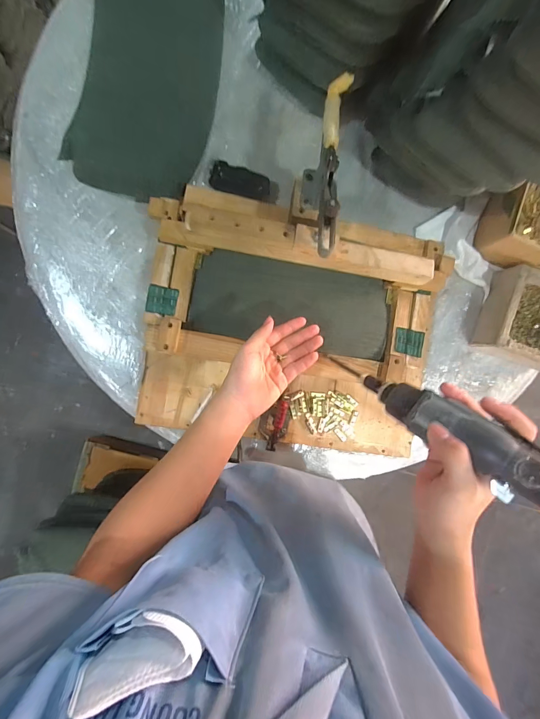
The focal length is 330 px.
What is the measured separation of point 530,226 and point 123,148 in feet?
2.686

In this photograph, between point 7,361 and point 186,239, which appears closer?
point 186,239

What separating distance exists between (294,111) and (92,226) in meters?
0.451

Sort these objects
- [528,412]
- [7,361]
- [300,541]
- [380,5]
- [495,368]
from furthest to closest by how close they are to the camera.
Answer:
1. [528,412]
2. [7,361]
3. [495,368]
4. [380,5]
5. [300,541]

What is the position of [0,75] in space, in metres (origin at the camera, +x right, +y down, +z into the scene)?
(-0.750, -0.792, 0.926)

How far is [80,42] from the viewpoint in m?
0.597

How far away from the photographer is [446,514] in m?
0.315

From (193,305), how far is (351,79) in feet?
1.310

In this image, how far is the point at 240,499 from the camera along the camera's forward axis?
1.348 feet

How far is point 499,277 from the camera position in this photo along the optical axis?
2.210 feet

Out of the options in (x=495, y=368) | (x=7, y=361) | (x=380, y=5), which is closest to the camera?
(x=380, y=5)

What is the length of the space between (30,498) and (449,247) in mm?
1912

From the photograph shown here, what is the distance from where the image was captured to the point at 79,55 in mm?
595

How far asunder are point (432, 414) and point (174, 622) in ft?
0.889

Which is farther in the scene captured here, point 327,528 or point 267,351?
point 267,351

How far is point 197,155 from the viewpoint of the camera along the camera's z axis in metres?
0.616

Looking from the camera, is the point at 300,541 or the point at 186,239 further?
the point at 186,239

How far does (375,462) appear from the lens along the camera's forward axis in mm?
692

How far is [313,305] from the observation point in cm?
58.9

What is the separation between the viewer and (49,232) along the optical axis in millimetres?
609

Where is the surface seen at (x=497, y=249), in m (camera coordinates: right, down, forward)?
(0.440, -0.213, 0.644)

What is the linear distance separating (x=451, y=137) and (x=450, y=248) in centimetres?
23.3

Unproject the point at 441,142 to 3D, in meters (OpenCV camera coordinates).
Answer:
(0.260, -0.330, 0.505)
